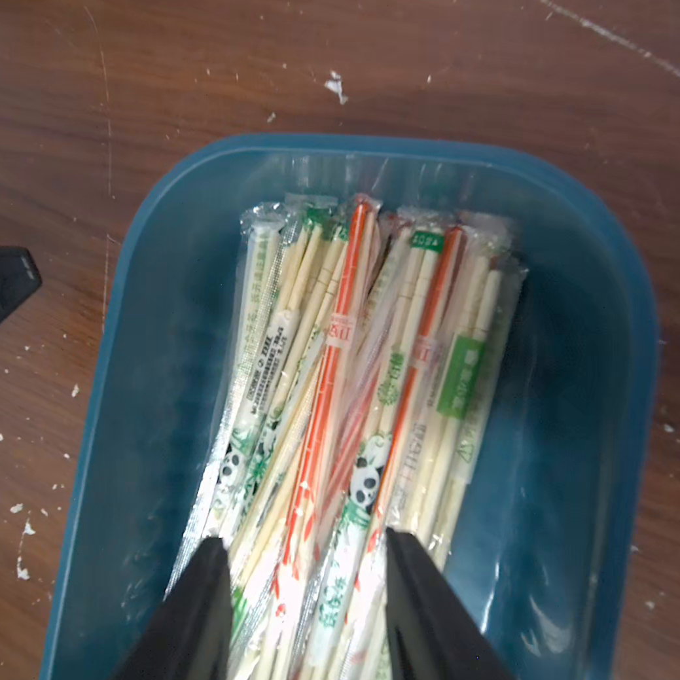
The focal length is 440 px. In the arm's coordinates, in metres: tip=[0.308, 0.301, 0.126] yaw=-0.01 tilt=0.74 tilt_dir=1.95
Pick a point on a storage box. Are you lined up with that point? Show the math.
Storage box: pixel (147, 393)
Spot straight below the gripper: (369, 499)
Offset right in the image: about -0.084 m
Offset up in the image: about 0.038 m
Image right, in the arm's axes = (cos(yaw), sin(yaw)) = (cos(-0.01), sin(-0.01)) = (1.000, -0.010)
Image up, in the arm's axes = (-sin(yaw), cos(yaw)) = (0.010, 1.000)
Move = offset right * image right + offset up * image up = -0.084 * (1.000, -0.010) + 0.038 * (0.010, 1.000) = (-0.084, 0.039) m
Goal = tip + move = (0.308, 0.301) + (-0.084, 0.039) = (0.224, 0.340) m
Length of the move = sqrt((-0.084)^2 + 0.039^2) = 0.093 m
Lined up (within 0.02 m)? 0.093 >= 0.02, so no
